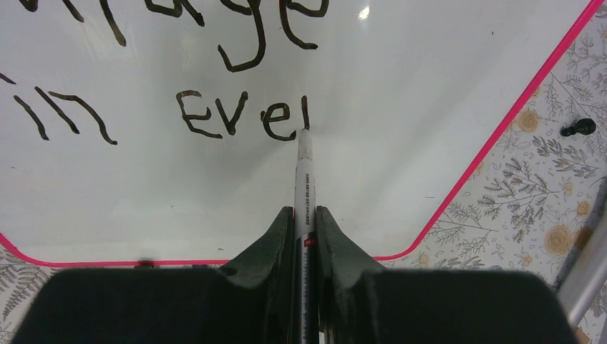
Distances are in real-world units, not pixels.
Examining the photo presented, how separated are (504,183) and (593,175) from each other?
0.137m

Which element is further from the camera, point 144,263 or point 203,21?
point 144,263

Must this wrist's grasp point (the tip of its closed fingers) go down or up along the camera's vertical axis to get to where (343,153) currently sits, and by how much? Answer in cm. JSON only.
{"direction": "up", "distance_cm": 3.2}

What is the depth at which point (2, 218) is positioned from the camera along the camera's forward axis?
0.214m

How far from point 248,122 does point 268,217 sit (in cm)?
9.3

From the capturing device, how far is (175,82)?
0.154 m

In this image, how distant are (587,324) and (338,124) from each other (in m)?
0.453

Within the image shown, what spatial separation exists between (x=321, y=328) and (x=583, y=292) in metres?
0.454

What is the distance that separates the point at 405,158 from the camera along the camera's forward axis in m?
0.212

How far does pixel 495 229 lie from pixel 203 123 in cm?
36.9

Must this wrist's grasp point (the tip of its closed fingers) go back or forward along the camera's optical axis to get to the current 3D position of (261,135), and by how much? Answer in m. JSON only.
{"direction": "forward", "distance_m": 0.035}

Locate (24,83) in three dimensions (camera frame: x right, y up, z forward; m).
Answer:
(-0.135, 0.044, 0.146)

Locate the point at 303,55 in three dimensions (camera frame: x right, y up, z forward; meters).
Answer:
(-0.002, 0.058, 0.150)

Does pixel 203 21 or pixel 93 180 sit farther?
pixel 93 180

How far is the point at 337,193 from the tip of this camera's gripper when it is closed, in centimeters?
8.5

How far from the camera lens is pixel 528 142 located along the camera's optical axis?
382 millimetres

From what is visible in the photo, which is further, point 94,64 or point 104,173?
point 104,173

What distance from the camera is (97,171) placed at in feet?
0.629

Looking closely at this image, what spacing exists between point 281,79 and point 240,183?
84 millimetres

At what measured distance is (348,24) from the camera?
14.1 cm

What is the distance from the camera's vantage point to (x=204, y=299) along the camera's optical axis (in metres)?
0.033

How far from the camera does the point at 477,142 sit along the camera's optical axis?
0.683 feet

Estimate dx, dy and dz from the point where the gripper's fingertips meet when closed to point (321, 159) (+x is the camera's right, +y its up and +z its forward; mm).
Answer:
(11, 29, 54)

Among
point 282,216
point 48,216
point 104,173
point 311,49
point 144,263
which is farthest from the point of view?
point 144,263

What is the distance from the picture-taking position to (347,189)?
229 mm

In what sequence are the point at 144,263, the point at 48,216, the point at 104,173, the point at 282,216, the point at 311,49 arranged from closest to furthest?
the point at 282,216, the point at 311,49, the point at 104,173, the point at 48,216, the point at 144,263

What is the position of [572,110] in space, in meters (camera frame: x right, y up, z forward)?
(0.340, 0.083, 0.392)
